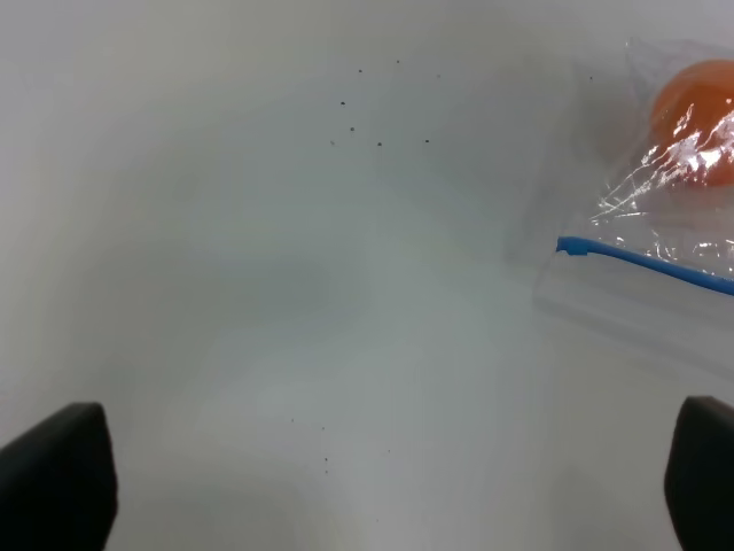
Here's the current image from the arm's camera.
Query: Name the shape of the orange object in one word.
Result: Round
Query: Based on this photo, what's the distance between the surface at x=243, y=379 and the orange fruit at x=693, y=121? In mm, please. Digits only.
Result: 328
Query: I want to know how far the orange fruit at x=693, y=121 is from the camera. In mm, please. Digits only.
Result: 456
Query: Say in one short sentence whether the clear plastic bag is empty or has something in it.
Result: The bag has something orange in it.
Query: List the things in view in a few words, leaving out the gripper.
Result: Round orange object, clear plastic bag with blue slider strip, pale speckled surface
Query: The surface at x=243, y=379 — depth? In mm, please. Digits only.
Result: 404
